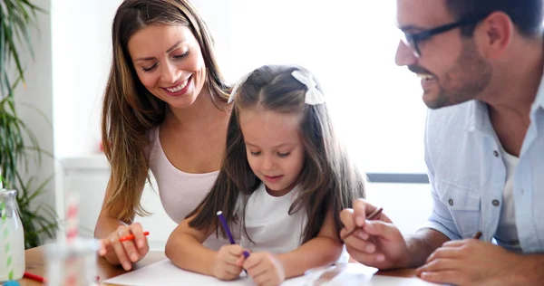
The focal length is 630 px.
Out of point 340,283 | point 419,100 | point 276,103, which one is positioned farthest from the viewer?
point 419,100

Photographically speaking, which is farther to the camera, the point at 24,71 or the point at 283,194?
the point at 24,71

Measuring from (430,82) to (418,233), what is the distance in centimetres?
35

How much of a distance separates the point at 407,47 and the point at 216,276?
1.92 feet

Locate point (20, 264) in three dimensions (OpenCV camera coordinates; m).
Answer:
(-0.50, 0.24, 1.25)

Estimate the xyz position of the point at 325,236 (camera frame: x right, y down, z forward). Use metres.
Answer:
(0.12, 0.20, 1.37)

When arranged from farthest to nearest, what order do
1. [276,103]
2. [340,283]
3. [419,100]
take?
[419,100], [276,103], [340,283]

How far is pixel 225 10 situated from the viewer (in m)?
3.18

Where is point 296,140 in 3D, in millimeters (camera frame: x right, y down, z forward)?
(52, -5, 1378)

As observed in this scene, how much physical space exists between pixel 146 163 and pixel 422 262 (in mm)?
799

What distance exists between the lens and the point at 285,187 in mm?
1476

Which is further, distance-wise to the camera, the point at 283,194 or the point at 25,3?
the point at 25,3

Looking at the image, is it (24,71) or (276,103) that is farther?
(24,71)

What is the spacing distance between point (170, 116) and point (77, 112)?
1.75 metres

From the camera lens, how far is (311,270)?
1255 millimetres

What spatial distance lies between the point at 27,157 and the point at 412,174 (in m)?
1.98

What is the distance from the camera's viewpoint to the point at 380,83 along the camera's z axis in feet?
9.71

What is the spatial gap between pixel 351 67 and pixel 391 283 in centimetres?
198

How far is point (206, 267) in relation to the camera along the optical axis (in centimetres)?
127

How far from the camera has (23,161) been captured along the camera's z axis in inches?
131

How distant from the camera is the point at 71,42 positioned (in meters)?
3.30

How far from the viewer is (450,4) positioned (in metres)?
1.17

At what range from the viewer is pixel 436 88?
1.23 m
